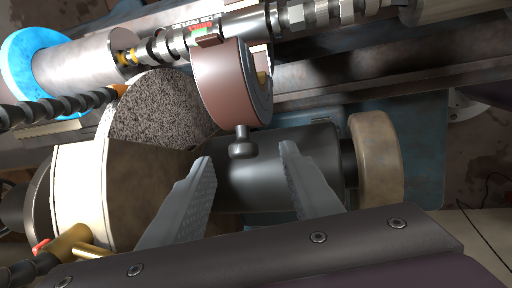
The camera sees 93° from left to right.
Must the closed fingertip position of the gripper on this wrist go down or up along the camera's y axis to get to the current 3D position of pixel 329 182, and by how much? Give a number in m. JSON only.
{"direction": "down", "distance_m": 0.025}

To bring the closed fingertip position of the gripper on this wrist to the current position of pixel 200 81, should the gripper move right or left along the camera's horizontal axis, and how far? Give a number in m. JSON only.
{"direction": "left", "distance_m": 0.034}

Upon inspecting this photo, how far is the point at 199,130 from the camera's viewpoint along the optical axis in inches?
14.87

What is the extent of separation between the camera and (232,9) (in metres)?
0.261

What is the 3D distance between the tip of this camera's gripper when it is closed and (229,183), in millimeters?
101

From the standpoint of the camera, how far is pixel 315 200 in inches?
3.91

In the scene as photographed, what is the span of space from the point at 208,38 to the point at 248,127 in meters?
0.079

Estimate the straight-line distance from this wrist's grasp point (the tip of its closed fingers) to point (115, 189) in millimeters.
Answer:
105

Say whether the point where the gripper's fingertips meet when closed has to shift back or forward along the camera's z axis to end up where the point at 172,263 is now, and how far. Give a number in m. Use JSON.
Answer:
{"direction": "back", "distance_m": 0.118}

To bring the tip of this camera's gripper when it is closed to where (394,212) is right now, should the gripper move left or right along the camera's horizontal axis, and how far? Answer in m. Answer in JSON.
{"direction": "right", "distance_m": 0.045}

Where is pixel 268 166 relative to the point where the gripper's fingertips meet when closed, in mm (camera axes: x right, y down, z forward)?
(20, 10, 82)

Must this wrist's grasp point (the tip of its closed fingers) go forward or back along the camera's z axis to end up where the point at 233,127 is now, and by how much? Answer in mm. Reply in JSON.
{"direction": "forward", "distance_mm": 30}

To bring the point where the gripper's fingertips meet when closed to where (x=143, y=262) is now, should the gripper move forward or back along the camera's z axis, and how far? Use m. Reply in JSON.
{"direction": "back", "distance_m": 0.116}

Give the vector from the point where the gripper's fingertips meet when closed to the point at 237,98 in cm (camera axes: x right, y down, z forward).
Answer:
(-0.7, -4.8, -0.3)

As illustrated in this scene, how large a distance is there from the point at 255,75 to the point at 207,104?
47 mm

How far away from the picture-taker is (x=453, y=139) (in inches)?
43.58

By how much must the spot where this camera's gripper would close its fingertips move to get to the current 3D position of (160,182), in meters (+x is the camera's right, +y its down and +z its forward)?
(-0.088, 0.024, 0.058)

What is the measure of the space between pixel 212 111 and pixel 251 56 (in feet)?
0.176

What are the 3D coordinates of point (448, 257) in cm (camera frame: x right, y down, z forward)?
(4.0, 2.4, 5.1)

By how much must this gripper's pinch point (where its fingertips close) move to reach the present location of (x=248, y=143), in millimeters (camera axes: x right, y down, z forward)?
(0, -15, 15)
